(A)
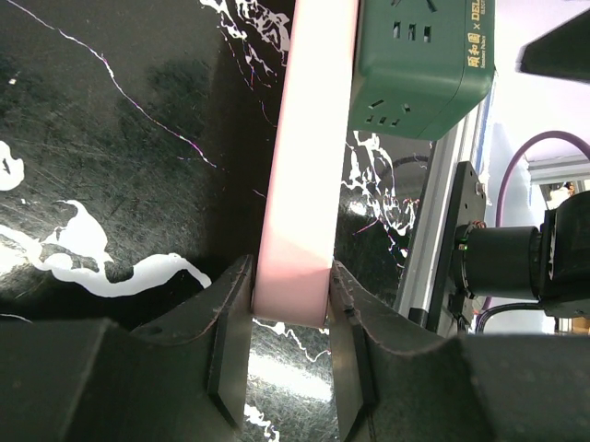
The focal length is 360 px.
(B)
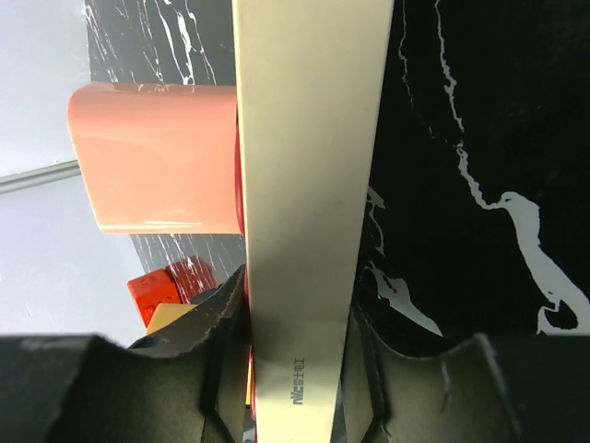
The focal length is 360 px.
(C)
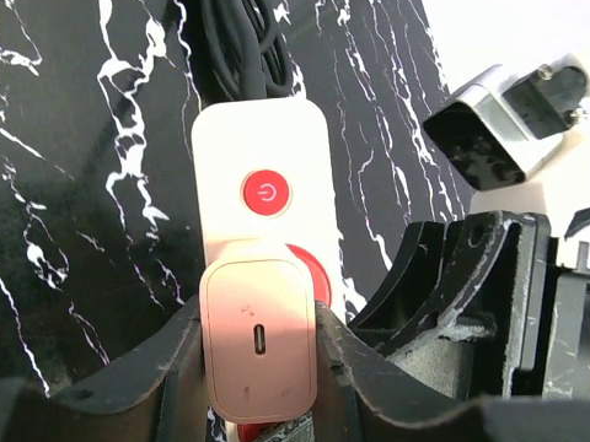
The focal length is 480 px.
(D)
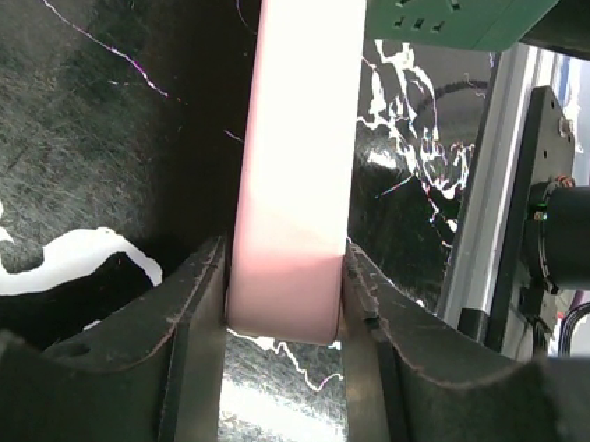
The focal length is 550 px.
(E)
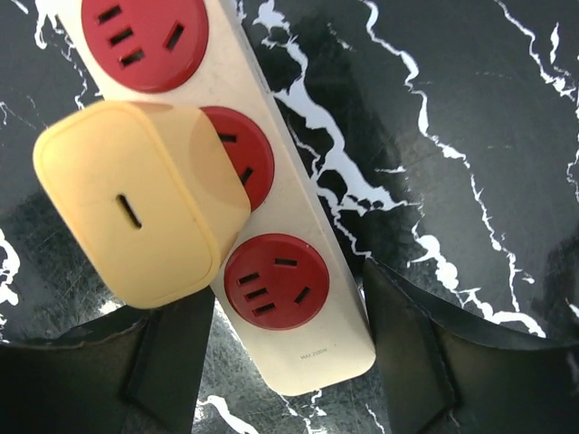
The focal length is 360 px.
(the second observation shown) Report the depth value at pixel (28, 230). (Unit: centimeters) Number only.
80.8
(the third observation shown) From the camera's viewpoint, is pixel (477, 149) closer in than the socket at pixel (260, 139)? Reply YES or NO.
NO.
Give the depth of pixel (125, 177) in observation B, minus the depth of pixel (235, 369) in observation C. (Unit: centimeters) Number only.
-2.1
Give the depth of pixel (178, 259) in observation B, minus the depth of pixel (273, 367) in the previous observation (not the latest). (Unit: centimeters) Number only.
27.1
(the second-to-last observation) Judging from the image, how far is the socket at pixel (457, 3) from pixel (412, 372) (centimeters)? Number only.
12.2
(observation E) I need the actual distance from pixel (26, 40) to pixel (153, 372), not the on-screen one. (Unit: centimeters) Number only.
13.2
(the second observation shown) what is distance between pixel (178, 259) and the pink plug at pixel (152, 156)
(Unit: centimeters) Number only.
37.8
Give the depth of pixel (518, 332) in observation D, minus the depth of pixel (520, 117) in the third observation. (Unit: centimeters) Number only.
12.5
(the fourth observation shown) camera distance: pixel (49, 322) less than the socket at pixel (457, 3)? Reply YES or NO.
YES.
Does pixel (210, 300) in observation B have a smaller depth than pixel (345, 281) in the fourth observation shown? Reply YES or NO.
YES.
